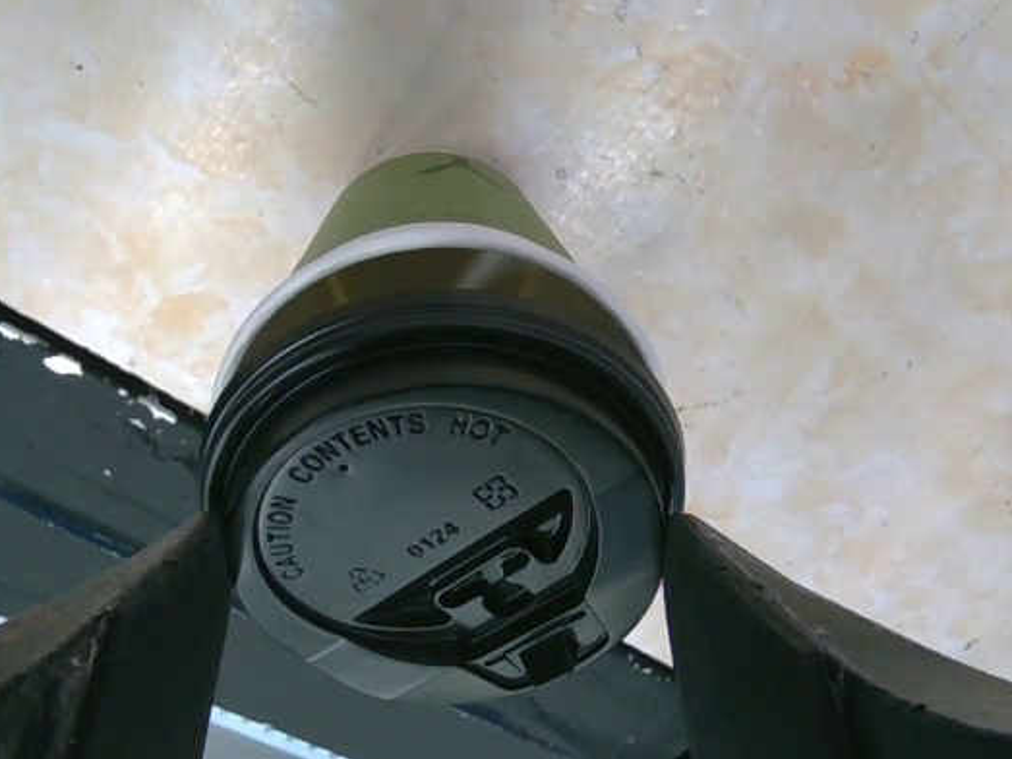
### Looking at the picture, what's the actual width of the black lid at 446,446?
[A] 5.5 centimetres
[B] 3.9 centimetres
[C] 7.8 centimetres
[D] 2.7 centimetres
C

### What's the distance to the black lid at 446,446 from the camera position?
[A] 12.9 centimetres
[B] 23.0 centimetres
A

